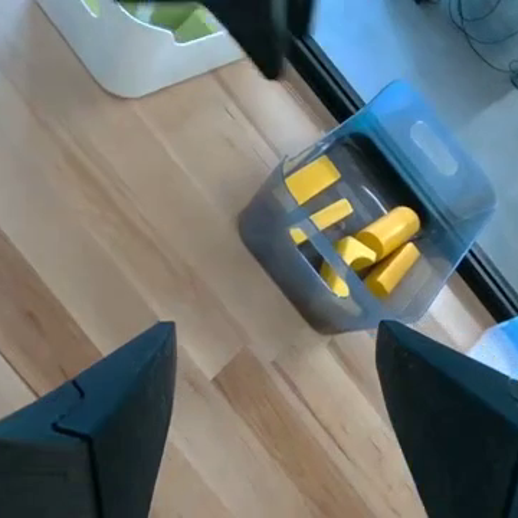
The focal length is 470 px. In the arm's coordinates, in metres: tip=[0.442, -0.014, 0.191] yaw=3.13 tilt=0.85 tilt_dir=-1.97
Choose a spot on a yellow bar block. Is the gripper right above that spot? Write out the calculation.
Yellow bar block: at (310, 180)
Where the gripper would land: (121, 413)
Gap right in the image: about 0.135 m
Gap up in the image: about 0.192 m
Image right, in the arm's axes = (cos(yaw), sin(yaw)) = (cos(3.13), sin(3.13)) = (-1.000, 0.012)
Image up, in the arm's axes = (-sin(yaw), cos(yaw)) = (-0.012, -1.000)
Move = gap right * image right + gap up * image up = 0.135 * (-1.000, 0.012) + 0.192 * (-0.012, -1.000) = (-0.137, -0.190) m
Target = tip + move = (0.442, -0.014) + (-0.137, -0.190) = (0.305, -0.204) m
Distance to move = sqrt((-0.137)^2 + (-0.190)^2) = 0.234 m
Lined up (within 0.02 m)? 0.234 >= 0.02, so no
